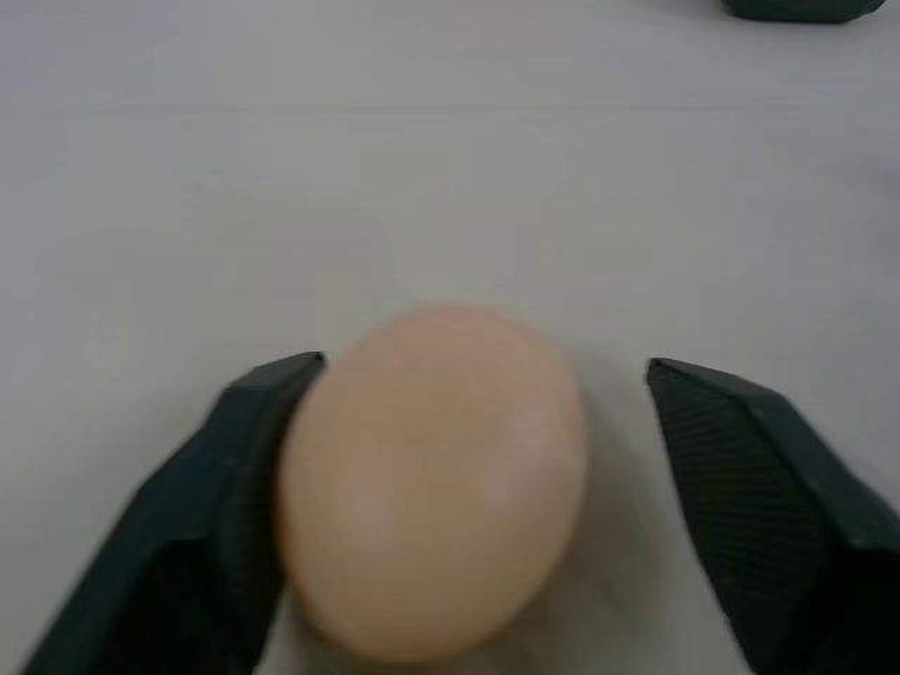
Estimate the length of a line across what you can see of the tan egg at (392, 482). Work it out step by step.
Real size ≈ 4.5 cm
Endpoints: (278, 477), (583, 491)
Apparent size = sqrt((583 - 278)^2 + (491 - 477)^2) = 305 px
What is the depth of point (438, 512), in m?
0.07
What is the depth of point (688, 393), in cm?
8.1
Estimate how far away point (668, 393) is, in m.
0.09
